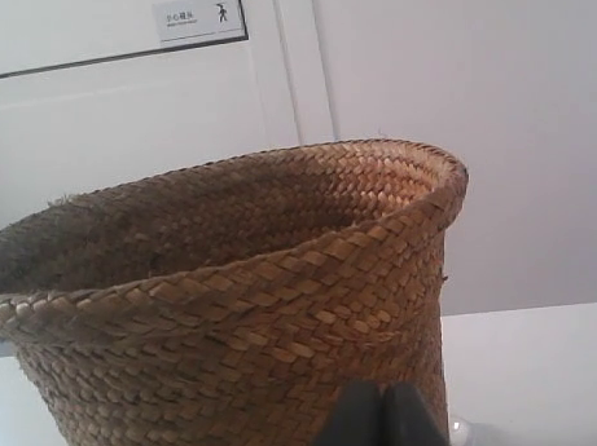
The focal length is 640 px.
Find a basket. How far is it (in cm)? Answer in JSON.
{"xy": [191, 313], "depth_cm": 22.0}
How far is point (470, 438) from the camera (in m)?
0.507
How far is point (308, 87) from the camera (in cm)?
110.1
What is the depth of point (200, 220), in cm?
44.6
